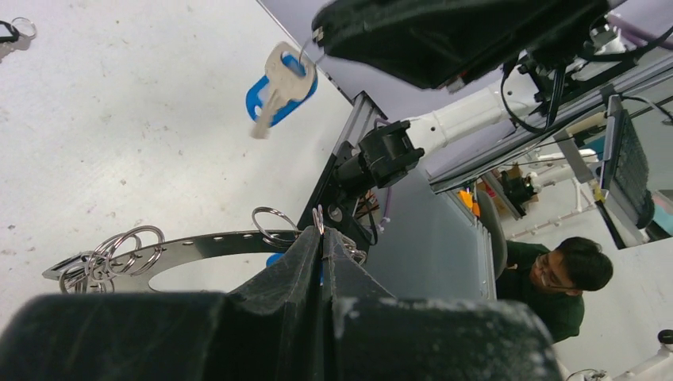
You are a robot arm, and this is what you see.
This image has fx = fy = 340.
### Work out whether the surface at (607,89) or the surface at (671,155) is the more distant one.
surface at (671,155)

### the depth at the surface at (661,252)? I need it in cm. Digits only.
206

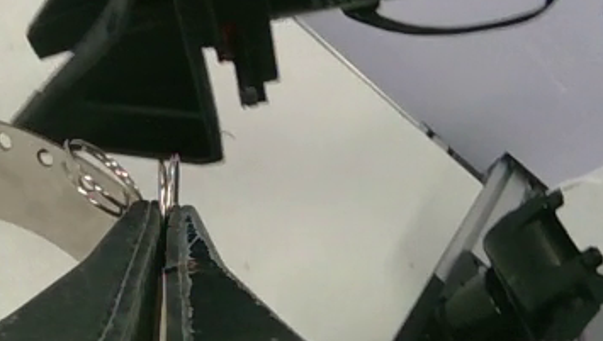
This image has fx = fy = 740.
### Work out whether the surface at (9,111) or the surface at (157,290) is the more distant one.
surface at (9,111)

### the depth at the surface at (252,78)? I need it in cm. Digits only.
26

